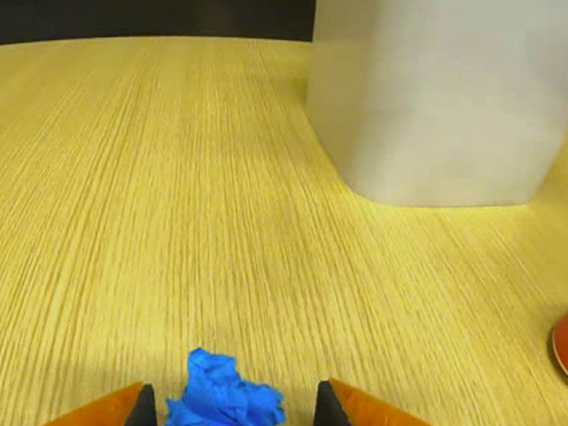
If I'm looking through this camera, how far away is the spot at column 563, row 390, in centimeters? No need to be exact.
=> Around 16cm.
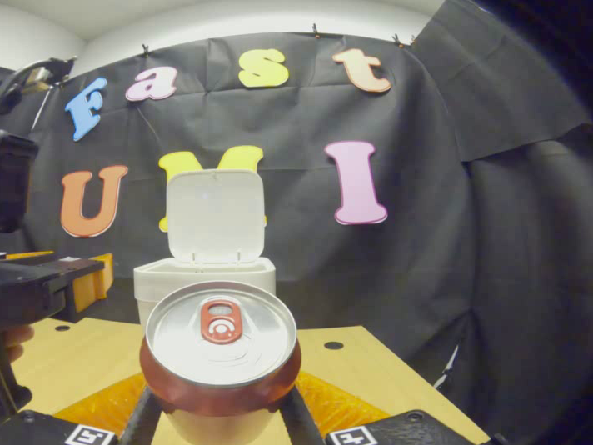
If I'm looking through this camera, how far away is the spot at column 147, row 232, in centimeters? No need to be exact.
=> Around 76cm.
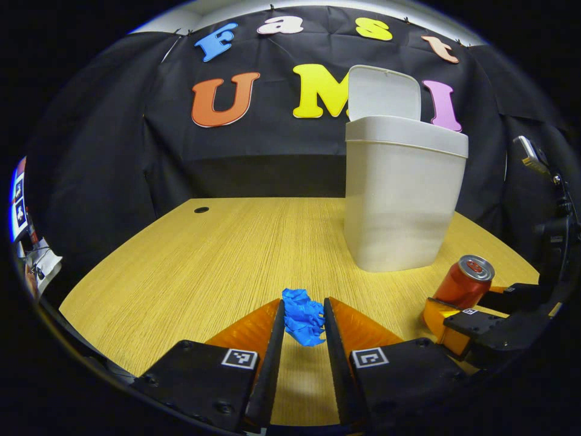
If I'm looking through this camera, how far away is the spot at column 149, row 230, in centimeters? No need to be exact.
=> Around 45cm.
